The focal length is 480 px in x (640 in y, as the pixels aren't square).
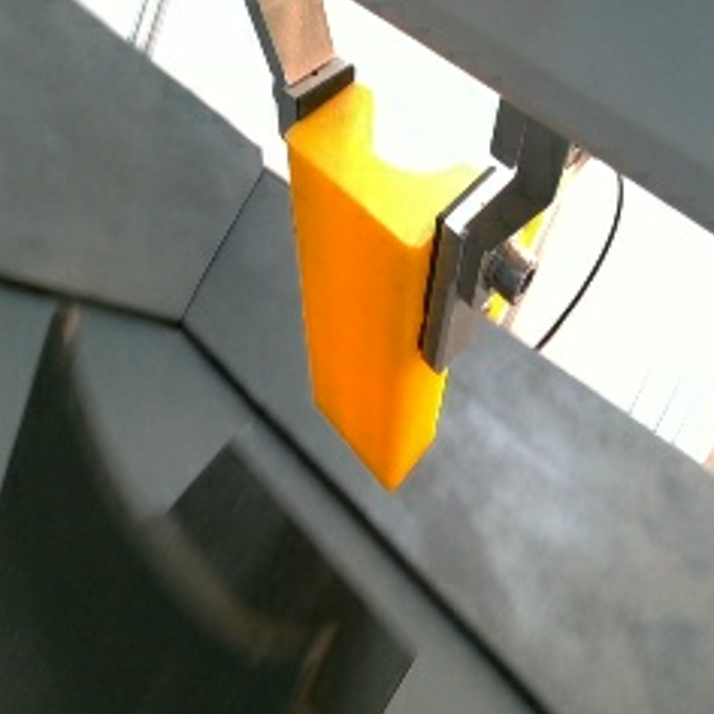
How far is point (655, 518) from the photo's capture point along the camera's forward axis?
334mm

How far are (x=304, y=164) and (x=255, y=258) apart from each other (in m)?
0.387

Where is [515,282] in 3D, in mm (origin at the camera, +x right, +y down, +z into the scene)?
(35, -12, 106)

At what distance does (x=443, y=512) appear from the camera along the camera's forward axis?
1.107 feet

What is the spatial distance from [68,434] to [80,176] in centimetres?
30.6

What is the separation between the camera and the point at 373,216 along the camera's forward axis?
11.3 cm

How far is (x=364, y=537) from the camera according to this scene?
1.097 feet

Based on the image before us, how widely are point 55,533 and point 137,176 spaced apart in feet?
1.155

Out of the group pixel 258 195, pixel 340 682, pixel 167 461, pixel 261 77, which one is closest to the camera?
pixel 340 682

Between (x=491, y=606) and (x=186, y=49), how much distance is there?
0.859m

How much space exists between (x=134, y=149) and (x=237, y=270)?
125mm

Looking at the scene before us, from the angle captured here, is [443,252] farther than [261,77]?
No

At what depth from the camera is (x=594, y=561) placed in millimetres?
318

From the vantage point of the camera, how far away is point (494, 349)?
42.3 cm

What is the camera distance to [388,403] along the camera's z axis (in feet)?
0.476

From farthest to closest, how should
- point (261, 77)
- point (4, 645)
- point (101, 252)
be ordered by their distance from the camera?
point (261, 77) > point (101, 252) > point (4, 645)

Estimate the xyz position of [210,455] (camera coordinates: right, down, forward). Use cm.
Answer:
(-9.5, 4.8, 30.4)

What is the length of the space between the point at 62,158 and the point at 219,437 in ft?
0.702

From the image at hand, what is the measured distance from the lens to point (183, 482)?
0.264m

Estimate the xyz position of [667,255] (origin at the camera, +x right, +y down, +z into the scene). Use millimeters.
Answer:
(304, -74, 467)

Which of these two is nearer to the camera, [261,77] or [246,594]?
[246,594]

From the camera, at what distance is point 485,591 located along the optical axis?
30.7 centimetres
